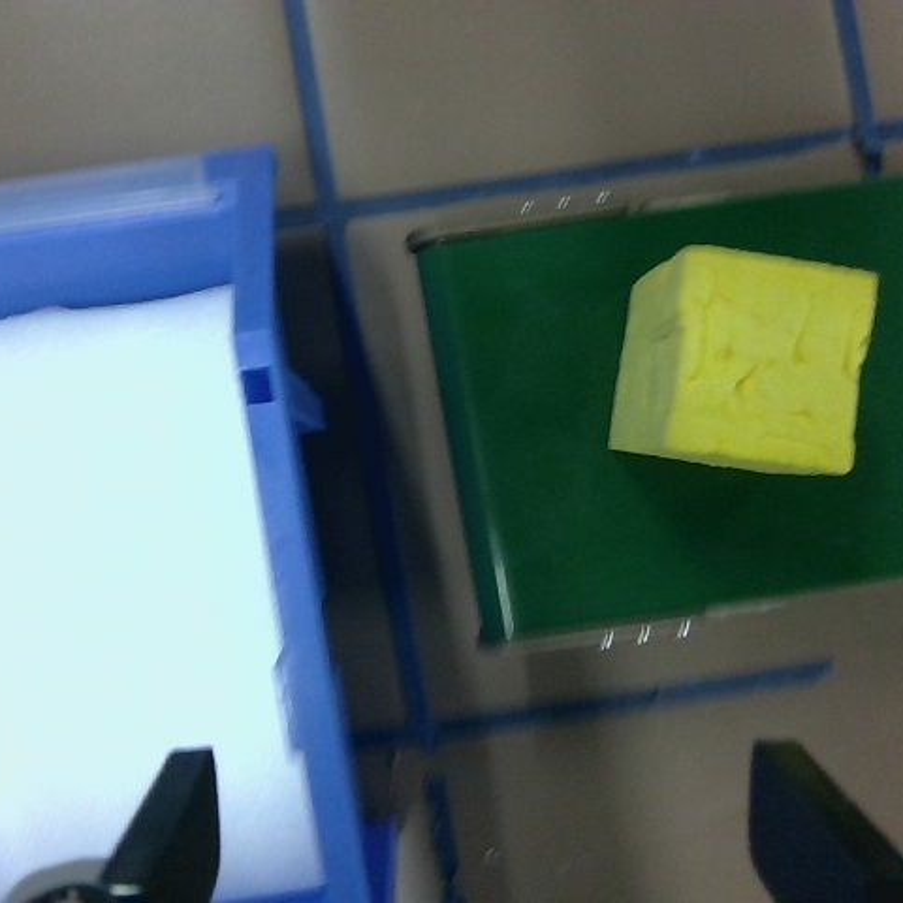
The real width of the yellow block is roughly 7.7 cm.
